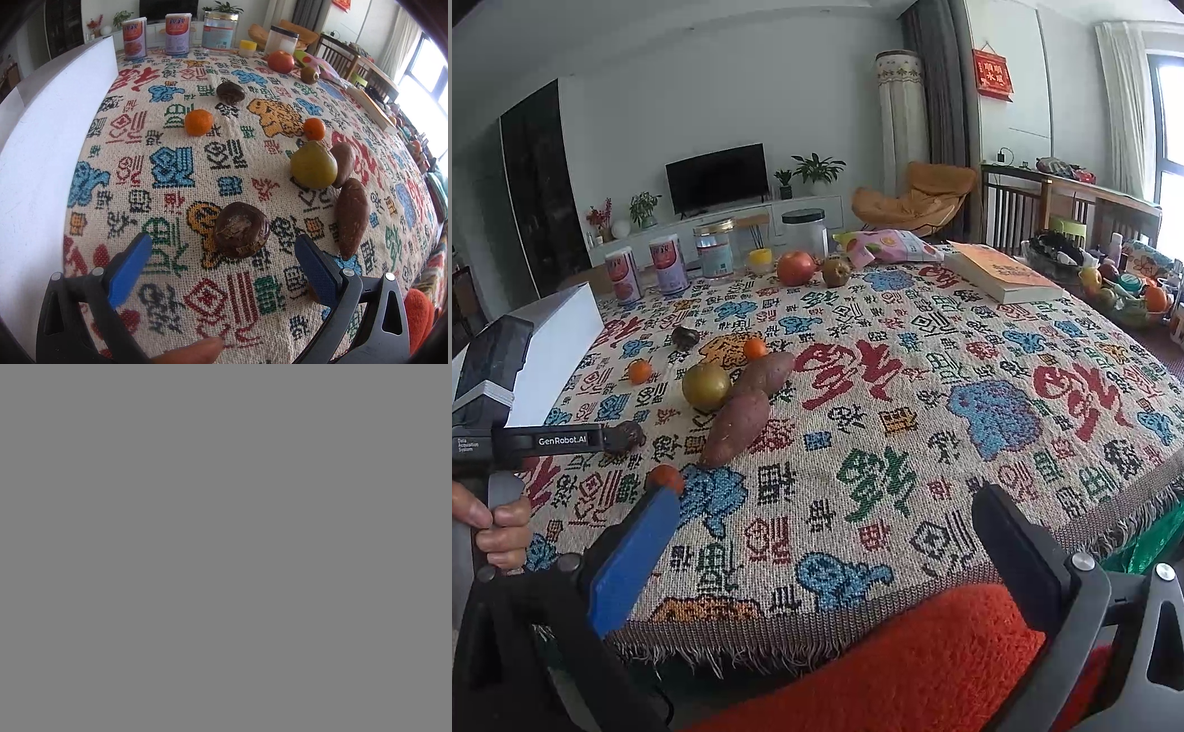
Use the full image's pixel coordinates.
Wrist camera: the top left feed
what is distance between the wrinkled dark fruit at <242, 229> and the green-yellow round fruit at <313, 165>
Answer in centimeters. Return JSON. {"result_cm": 8.9}
Looking at the picture, what's the actual width of the wrinkled dark fruit at <242, 229>? Answer in centimeters. Return JSON. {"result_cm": 4.0}
how far away is the patterned tablecloth at <173, 174> from the camera in this shot
Answer in centimeters. Return JSON. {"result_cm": 16.1}
